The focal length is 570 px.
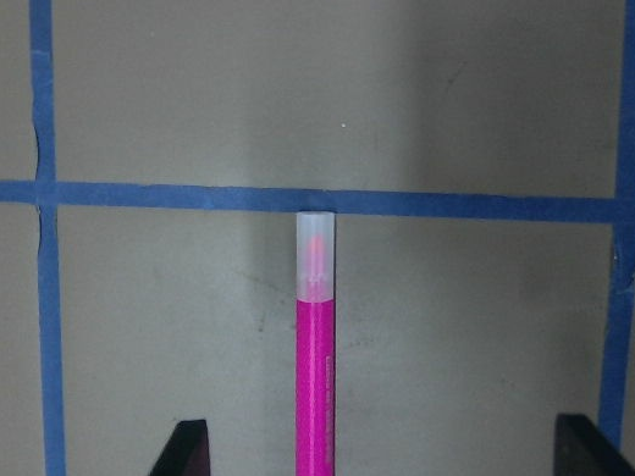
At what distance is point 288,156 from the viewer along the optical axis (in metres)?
0.233

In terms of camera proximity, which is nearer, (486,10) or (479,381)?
(486,10)

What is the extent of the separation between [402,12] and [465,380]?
0.152 metres

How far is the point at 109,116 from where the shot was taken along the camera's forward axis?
0.782 ft

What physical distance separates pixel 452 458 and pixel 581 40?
17.8 cm

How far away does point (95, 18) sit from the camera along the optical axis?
23.3cm

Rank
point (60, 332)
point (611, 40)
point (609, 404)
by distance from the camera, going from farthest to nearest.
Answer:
point (60, 332), point (609, 404), point (611, 40)

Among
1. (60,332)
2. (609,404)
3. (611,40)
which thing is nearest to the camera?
(611,40)

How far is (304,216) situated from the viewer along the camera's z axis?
22.7 centimetres

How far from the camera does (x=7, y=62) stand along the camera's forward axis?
240 millimetres

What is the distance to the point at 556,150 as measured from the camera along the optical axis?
0.720 ft

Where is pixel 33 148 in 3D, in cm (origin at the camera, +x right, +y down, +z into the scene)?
(-12.1, -3.8, 24.4)

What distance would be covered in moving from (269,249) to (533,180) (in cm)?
11.1

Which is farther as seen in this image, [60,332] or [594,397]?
[60,332]

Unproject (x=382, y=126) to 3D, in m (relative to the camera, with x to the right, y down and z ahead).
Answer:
(0.026, -0.045, 0.226)

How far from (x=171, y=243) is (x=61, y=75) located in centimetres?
8.4

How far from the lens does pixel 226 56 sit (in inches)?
9.03

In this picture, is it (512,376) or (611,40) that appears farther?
(512,376)

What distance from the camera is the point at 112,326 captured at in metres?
0.252

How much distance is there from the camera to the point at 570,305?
0.746 feet

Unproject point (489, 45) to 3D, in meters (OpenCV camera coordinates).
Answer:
(0.067, -0.075, 0.217)

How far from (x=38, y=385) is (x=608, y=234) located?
0.253 m

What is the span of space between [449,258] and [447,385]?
54 mm
